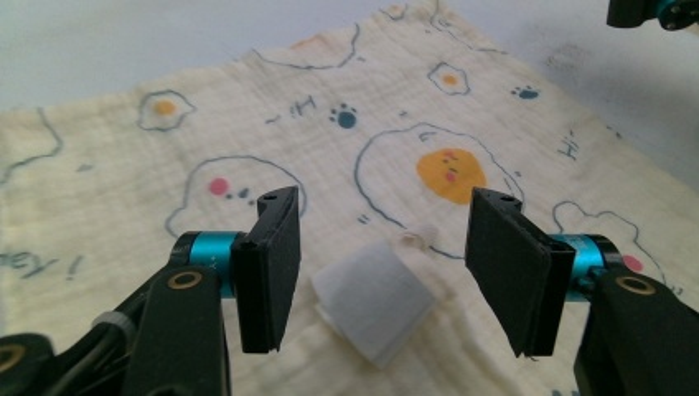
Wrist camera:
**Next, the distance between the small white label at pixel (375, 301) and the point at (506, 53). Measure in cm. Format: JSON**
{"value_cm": 21.2}

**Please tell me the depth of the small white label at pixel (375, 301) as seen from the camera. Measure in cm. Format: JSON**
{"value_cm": 13.9}

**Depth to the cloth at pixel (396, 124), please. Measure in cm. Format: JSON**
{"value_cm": 19.9}

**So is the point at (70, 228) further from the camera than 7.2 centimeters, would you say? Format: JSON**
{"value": true}

